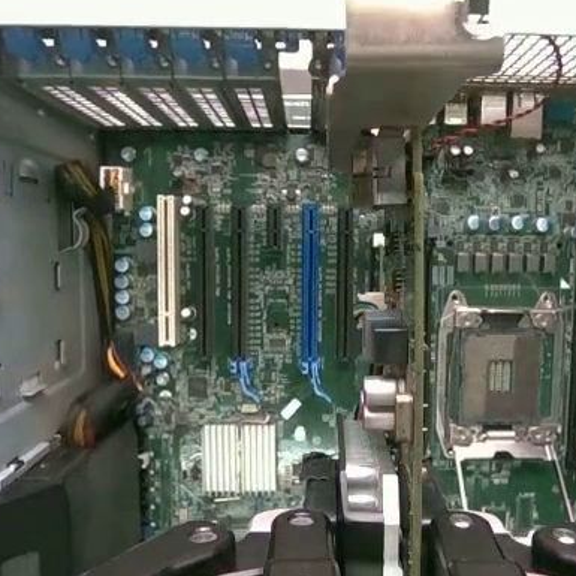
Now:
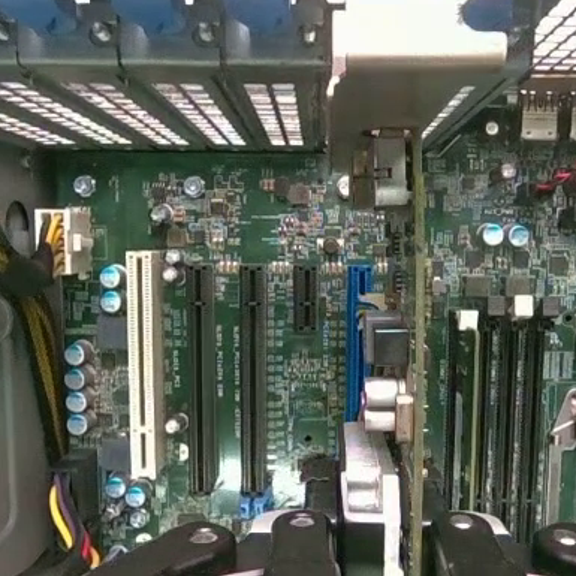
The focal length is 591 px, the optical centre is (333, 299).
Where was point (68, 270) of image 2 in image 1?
[121, 205]
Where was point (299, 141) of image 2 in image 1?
[269, 124]
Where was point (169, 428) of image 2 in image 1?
[184, 314]
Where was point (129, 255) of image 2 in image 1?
[159, 197]
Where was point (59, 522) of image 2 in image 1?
[113, 365]
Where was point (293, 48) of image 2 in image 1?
[260, 71]
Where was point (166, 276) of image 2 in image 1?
[183, 212]
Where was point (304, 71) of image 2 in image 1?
[266, 82]
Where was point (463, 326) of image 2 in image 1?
[375, 244]
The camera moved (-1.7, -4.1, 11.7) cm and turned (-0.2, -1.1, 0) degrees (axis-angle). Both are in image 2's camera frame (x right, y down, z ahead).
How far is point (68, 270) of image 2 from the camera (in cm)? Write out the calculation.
Same point in image 1: (121, 205)
Lens distortion: small
With the camera's turn undone = (121, 205) rotated by (0.2, 1.1, 0) degrees = (134, 204)
Shift in x = 134 - 68 = 66 px
Pixels from centre = 134 - 333 = -199 px
Depth = (focal length * move right - pixels from centre * move ahead) / shift = (591 * (-1.7) - (-199) * 11.7) / 66 = (-1004.7 - (-2328.3)) / 66 = 1323.6 / 66 = 20.1 cm
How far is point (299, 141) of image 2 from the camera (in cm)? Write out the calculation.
Same point in image 1: (269, 124)
Lens distortion: small
With the camera's turn undone = (269, 124) rotated by (0.2, 1.1, 0) degrees = (280, 122)
Shift in x = 280 - 299 = -19 px
Pixels from centre = 280 - 333 = -53 px
Depth = (focal length * move right - pixels from centre * move ahead) / shift = (591 * (-1.7) - (-53) * 11.7) / (-19) = (-1004.7 - (-620.1)) / (-19) = -384.6 / (-19) = 20.2 cm
